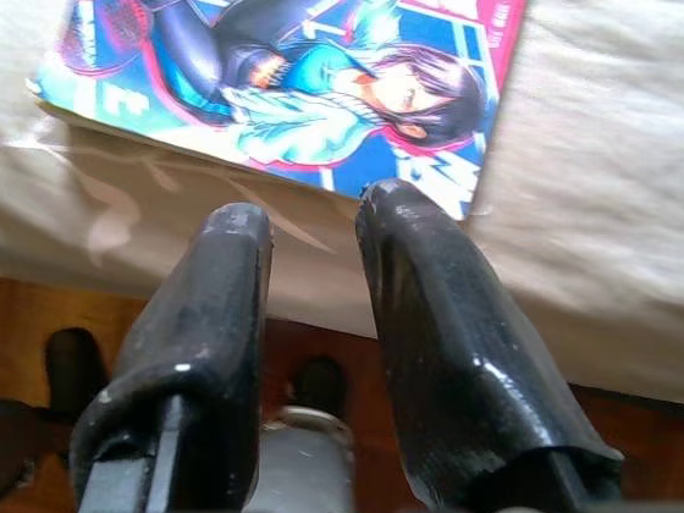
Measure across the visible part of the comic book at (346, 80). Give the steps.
Physical size: about 21.8 cm
Opposite edges: (68, 25), (496, 110)
Size in pixels = sqrt((496 - 68)^2 + (110 - 25)^2) = 436 px
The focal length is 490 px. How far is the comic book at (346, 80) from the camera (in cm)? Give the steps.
Distance from the camera = focal length * physical size / size in pixels = 490 * 21.8 / 436 = 24.5 cm
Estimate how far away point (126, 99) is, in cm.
24.3
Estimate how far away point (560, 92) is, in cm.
23.9
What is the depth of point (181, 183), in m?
0.254
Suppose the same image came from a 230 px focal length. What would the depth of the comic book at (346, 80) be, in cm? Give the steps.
Distance from the camera = focal length * physical size / size in pixels = 230 * 21.8 / 436 = 11.5 cm
